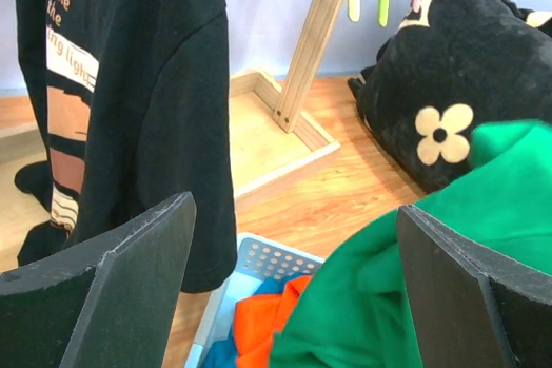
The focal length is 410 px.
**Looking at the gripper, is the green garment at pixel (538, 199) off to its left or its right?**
right

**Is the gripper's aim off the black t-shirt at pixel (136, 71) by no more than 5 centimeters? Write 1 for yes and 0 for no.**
0

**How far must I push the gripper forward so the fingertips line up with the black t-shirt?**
about 10.5 centimeters

